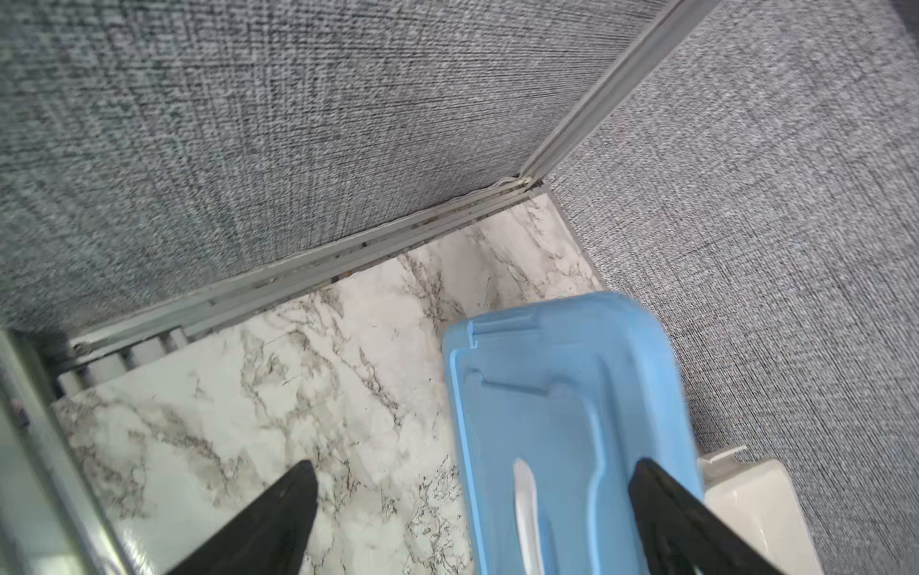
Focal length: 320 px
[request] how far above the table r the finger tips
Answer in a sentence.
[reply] The tips are 309mm up.
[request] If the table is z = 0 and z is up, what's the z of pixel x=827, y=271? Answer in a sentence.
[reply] Its height is 279mm.
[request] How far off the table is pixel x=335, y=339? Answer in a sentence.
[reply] It's 0mm up.
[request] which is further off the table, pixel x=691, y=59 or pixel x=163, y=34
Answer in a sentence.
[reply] Pixel x=691, y=59 is higher.
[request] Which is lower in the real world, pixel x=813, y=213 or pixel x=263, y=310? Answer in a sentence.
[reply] It's pixel x=263, y=310.
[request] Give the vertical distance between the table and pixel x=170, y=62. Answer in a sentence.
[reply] Its height is 228mm.
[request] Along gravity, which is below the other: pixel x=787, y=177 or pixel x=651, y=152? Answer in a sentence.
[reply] Pixel x=651, y=152 is lower.
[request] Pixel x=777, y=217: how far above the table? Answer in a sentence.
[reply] It's 266mm up.
